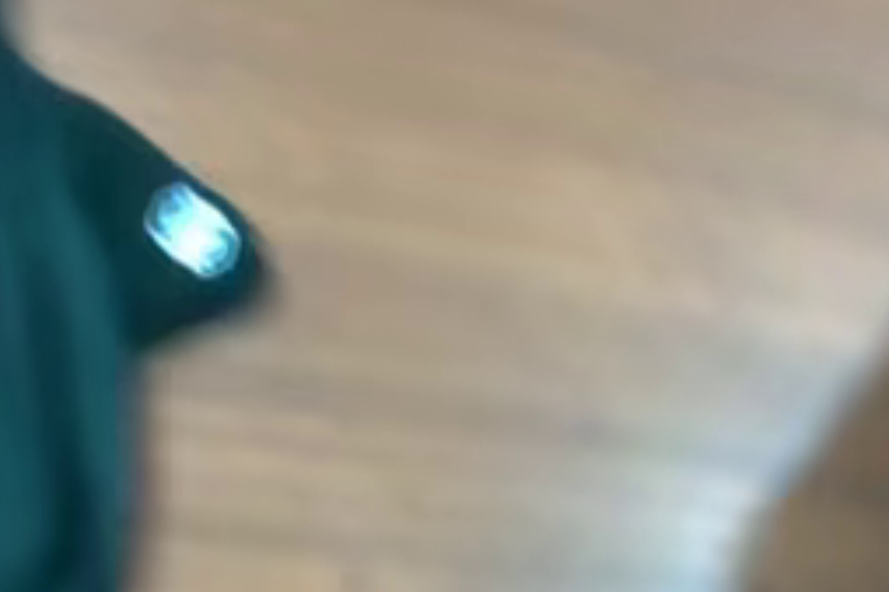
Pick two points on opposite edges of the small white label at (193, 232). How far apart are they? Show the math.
Real size: about 2.8 cm
Edge pixels: (157, 196), (229, 267)
Size in pixels = sqrt((229 - 157)^2 + (267 - 196)^2) = 101 px
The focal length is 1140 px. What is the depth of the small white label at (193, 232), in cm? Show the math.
Distance = focal length * real size / size in pixels = 1140 * 2.8 / 101 = 31.6 cm
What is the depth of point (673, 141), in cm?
38.9
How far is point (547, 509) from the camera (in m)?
0.371
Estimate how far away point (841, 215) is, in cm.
40.5
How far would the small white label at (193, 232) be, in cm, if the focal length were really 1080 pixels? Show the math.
Distance = focal length * real size / size in pixels = 1080 * 2.8 / 101 = 29.9 cm
